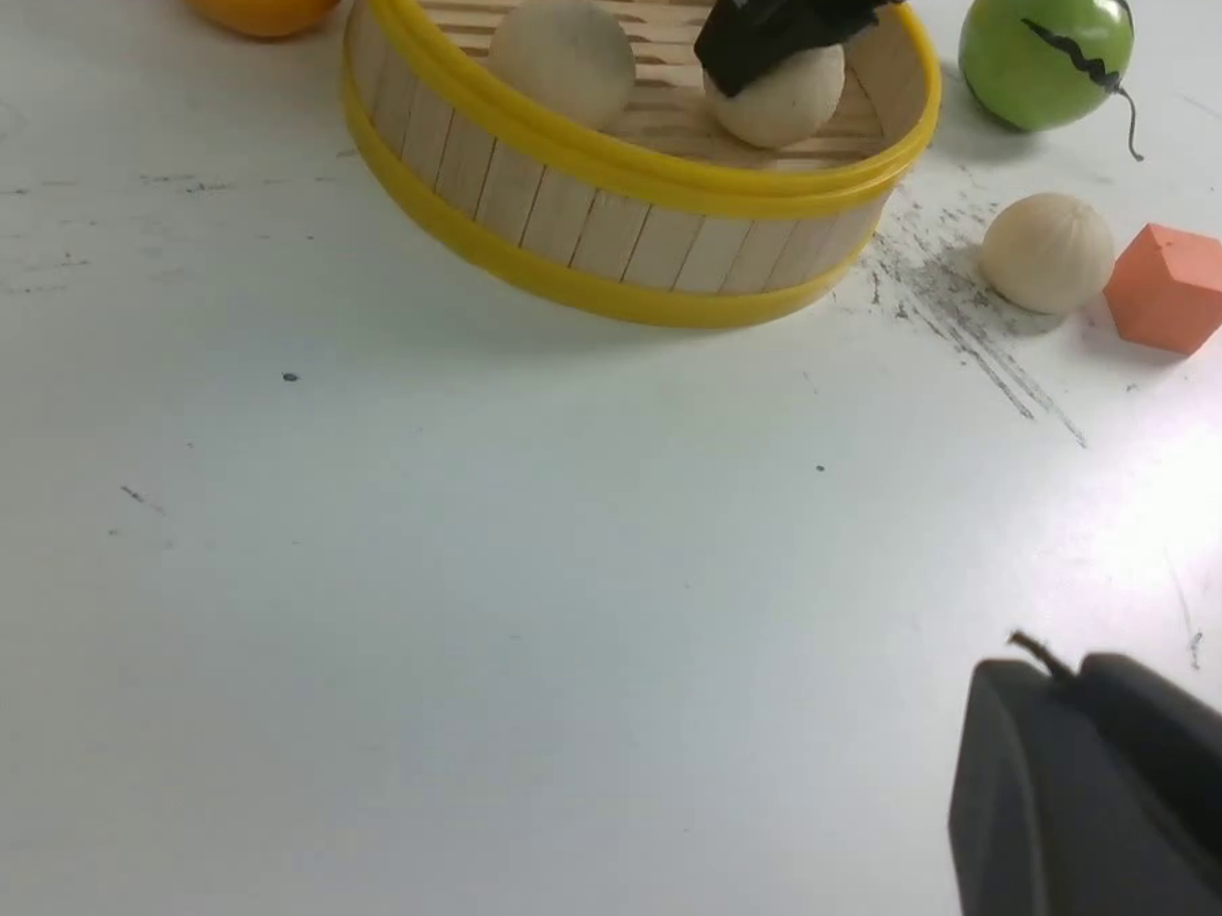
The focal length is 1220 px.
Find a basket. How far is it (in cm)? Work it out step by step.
Position in the image: (657, 224)
Edges: (352, 132), (931, 132)
Apparent size = 931 - 352 = 579 px
Real size ≈ 21.1 cm
Distance = focal length * real size / apparent size = 1220 * 21.1 / 579 = 44.5 cm
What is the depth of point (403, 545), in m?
0.356
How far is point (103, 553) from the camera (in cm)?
32.9
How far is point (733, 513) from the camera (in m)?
0.399
